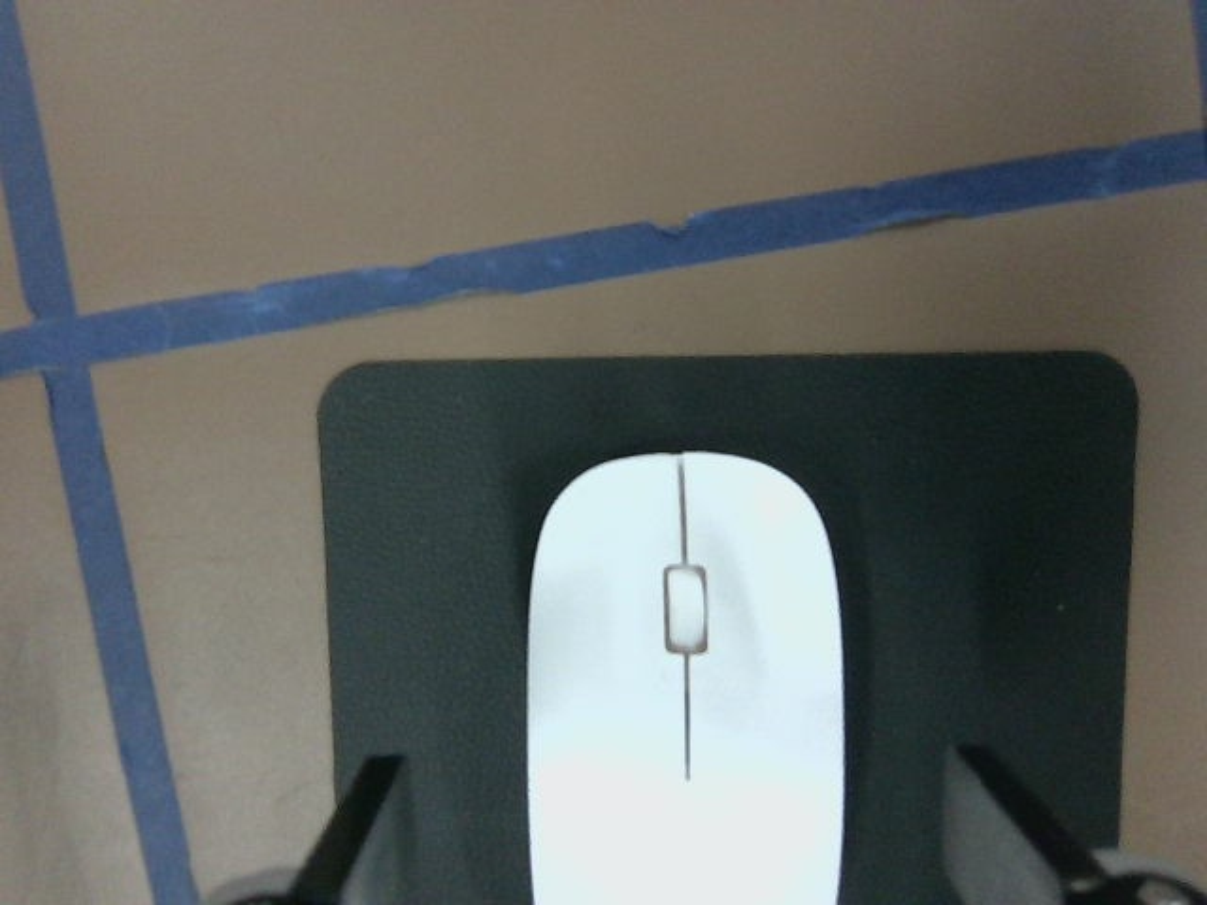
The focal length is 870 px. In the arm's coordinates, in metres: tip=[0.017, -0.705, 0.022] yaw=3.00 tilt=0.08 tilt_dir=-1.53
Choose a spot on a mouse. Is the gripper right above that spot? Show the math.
Mouse: at (683, 698)
Spot straight below the gripper: (670, 747)
Error right in the image ~ 0.003 m
Error up in the image ~ 0.009 m
Image right, in the arm's axes = (cos(yaw), sin(yaw)) = (cos(3.00), sin(3.00)) = (-0.990, 0.141)
Image up, in the arm's axes = (-sin(yaw), cos(yaw)) = (-0.141, -0.990)
Move = error right * image right + error up * image up = 0.003 * (-0.990, 0.141) + 0.009 * (-0.141, -0.990) = (-0.004, -0.008) m
New position = tip + move = (0.017, -0.705) + (-0.004, -0.008) = (0.013, -0.713) m
Distance to move = sqrt((-0.004)**2 + (-0.008)**2) = 0.009 m
Lined up (within 0.02 m)? 0.009 < 0.02, so yes
